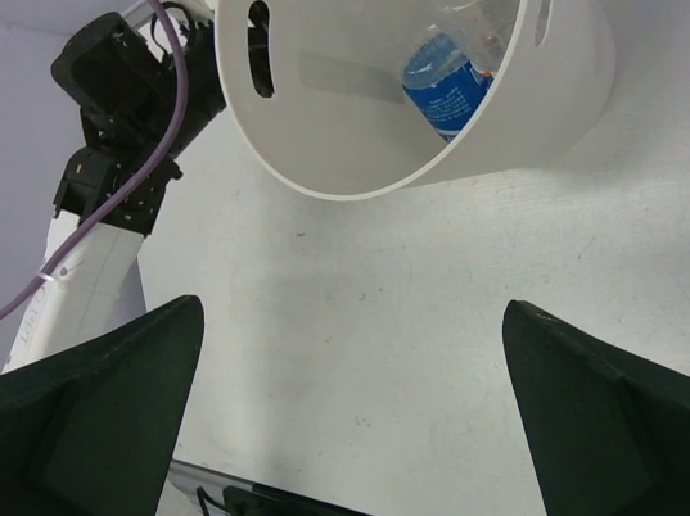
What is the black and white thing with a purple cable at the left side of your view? A robot arm
Between the point at 478,292 and the bin near 338,131, what's closest to the camera? The closer one is the bin near 338,131.
The point at 464,496 — depth, in centimetres? About 52.6cm.
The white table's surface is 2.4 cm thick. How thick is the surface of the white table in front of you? 2.4 cm
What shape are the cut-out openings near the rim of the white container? They are elongated slots with rounded ends.
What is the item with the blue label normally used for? It is normally used to hold a drink.
Give me the depth of the blue-labelled bottle near 445,81. (in centimetres) The depth is 35.3cm.
